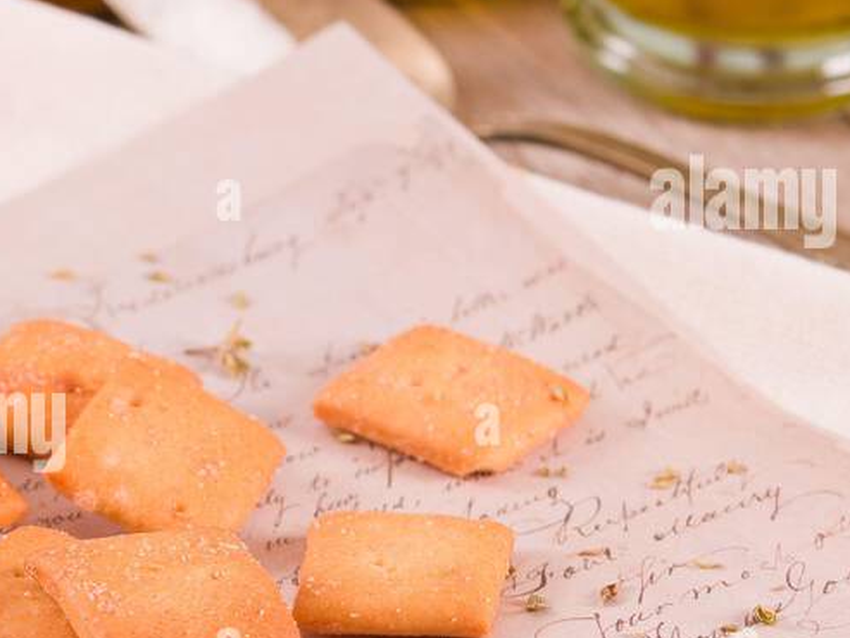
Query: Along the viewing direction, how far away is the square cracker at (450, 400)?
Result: about 51 cm
